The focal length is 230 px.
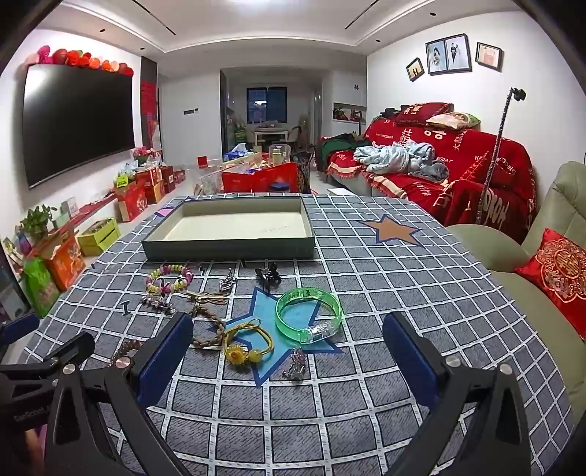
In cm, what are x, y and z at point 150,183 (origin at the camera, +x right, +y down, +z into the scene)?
(-163.0, -80.2, 225.1)

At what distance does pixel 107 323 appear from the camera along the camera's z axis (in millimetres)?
212

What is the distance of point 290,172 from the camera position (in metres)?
0.997

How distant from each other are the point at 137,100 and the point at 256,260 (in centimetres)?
365.7

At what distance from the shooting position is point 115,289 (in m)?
0.271

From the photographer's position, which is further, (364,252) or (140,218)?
(140,218)

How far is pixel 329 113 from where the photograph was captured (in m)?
4.210

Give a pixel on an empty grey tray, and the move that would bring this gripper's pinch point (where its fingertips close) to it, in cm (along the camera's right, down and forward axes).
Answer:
(227, 249), offset (-9.2, -3.8, 20.9)

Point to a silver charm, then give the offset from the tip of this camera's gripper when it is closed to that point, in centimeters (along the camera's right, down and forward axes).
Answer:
(295,363), offset (0.7, 7.0, 6.5)

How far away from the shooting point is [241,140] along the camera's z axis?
17.977 feet

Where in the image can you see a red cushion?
(560, 271)

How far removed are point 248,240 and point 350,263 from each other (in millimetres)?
160

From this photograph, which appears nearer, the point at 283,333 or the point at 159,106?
the point at 283,333

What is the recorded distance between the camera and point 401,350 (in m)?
0.081

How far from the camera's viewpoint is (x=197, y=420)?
0.136 m

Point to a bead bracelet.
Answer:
[170,278]

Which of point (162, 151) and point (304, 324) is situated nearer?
point (304, 324)

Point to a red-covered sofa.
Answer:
(458, 172)

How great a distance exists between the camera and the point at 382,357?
0.194 metres

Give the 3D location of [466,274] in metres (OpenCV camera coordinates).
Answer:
(0.317, 0.042, 0.304)

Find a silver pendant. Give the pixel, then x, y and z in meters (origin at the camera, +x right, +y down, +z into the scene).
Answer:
[227, 284], at (-0.079, 0.045, 0.290)

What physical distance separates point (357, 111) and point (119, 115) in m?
4.512

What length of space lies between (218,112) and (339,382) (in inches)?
201.98
